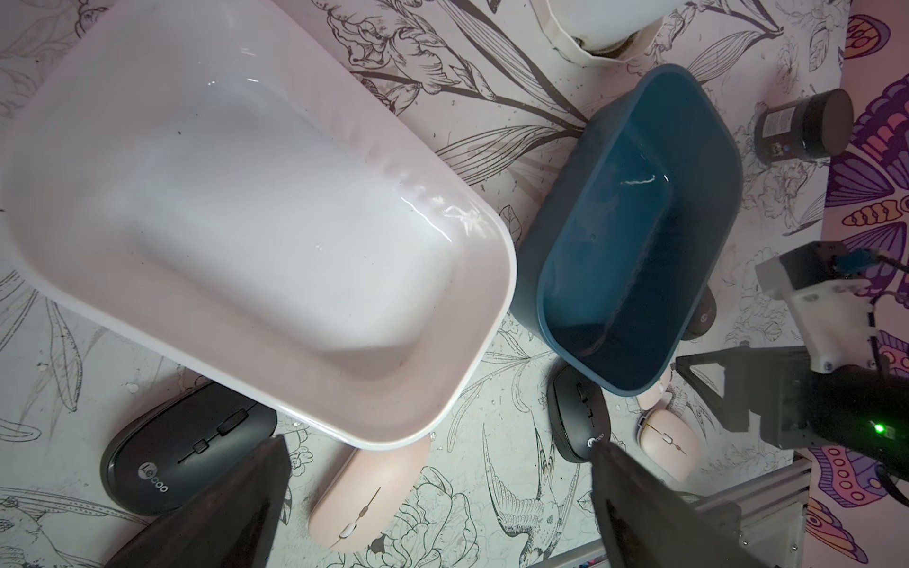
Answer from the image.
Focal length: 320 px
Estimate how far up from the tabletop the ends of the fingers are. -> The tips are 0.170 m up.
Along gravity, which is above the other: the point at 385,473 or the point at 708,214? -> The point at 708,214 is higher.
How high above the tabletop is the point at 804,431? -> Its height is 0.132 m.
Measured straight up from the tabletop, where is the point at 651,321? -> It's 0.039 m up.
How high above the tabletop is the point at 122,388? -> It's 0.000 m up.
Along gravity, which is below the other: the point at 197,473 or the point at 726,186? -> It's the point at 197,473.
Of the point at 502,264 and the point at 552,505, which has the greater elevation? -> The point at 502,264 is higher.
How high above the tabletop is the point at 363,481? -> It's 0.024 m up.
